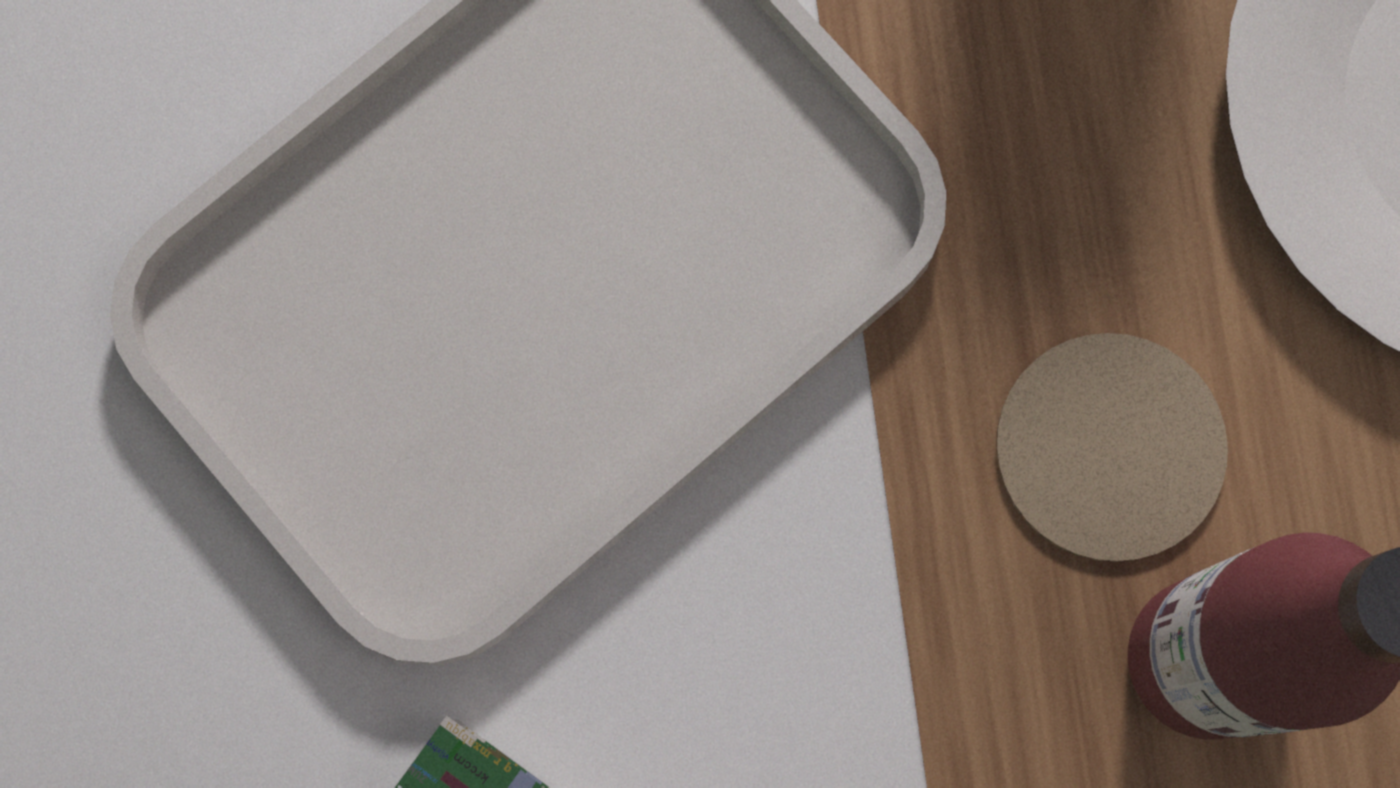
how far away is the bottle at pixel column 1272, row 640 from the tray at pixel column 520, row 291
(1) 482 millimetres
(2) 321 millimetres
2
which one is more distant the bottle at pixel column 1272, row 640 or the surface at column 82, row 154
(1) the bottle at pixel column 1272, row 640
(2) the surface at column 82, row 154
2
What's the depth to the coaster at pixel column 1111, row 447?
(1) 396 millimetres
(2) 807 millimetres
2
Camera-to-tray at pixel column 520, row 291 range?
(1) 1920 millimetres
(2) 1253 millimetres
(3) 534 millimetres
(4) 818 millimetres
4
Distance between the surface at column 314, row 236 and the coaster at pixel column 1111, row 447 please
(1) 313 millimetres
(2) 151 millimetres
1
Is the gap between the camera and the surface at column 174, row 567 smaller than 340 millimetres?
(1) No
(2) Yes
1
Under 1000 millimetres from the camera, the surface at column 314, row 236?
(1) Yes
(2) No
1
